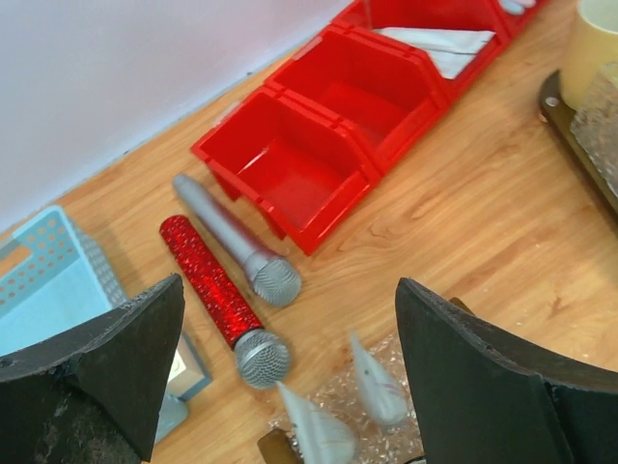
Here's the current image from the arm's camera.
Tell me the distance from the viewpoint to point (57,130). Answer in a sentence. It's 55.8 cm away.
Tell which is farther away: point (407,123) or point (445,416). Tell me briefly. point (407,123)
How much distance separates the camera from point (535,372)? Answer in a sentence. That's 7.1 cm.
How far from the camera would you say point (267,150) is? Tell me briefly. Depth: 54.3 cm.
Estimate the camera's range to point (223,386). Answer in a sentence. I'd say 41.3 cm.
For this image, determine the depth of point (579,299). Answer in a sentence. That's 37.9 cm.
